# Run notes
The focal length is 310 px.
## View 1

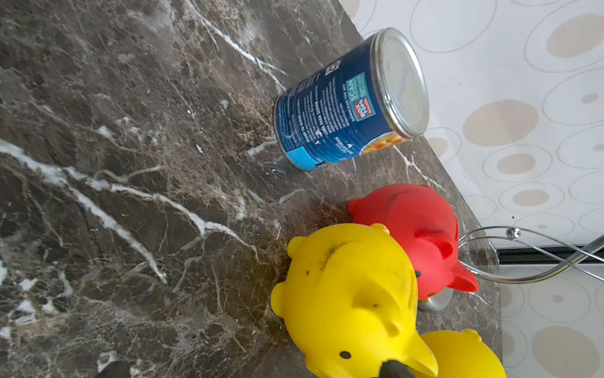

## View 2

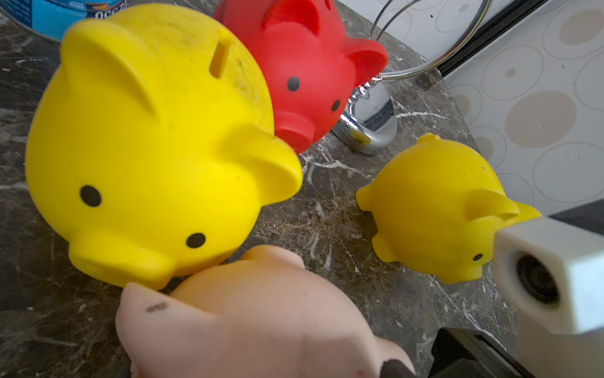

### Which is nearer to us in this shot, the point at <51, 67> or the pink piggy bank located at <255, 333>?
the pink piggy bank located at <255, 333>

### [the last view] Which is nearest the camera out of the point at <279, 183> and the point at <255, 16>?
the point at <279, 183>

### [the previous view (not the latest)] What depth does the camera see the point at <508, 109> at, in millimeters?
597 mm

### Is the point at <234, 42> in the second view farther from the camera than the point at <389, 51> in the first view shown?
nope

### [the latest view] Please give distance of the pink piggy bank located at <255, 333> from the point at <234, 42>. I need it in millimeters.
99 mm

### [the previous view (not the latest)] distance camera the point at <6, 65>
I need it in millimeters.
148 mm

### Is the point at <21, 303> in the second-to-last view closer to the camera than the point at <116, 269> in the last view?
nope

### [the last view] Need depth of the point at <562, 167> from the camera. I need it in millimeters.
671 mm

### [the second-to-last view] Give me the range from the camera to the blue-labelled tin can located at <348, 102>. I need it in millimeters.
253 mm

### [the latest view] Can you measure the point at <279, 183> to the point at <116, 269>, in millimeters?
66 mm

